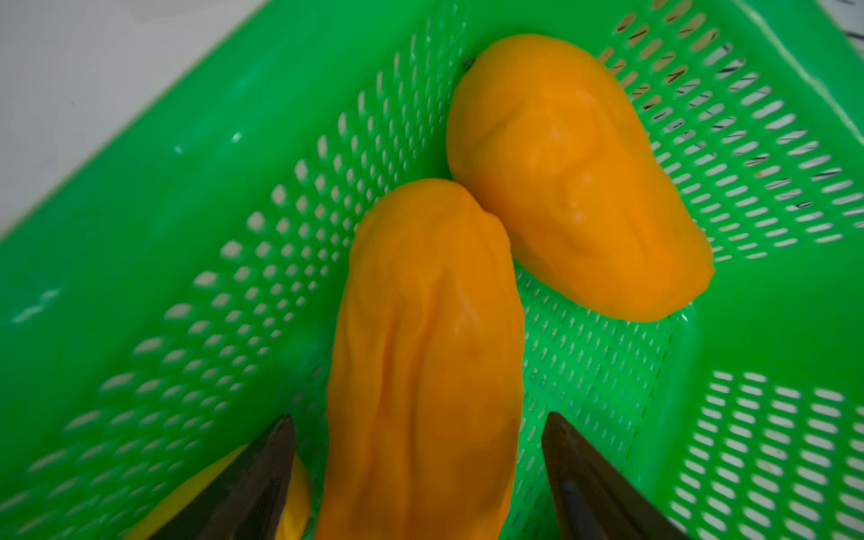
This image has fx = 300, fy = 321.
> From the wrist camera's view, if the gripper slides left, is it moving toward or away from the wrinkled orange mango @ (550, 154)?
Away from.
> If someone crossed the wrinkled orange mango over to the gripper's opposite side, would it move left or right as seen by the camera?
Left.
